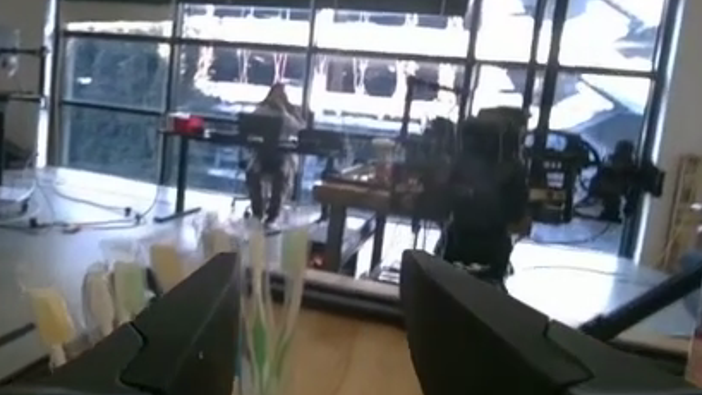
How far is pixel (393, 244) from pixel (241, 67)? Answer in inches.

102.3 in

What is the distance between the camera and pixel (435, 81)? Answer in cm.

470.1 cm

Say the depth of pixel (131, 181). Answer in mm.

5266 mm

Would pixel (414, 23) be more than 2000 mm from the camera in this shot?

yes

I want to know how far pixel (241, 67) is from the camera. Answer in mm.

5010 mm

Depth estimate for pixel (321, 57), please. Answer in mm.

4835 mm

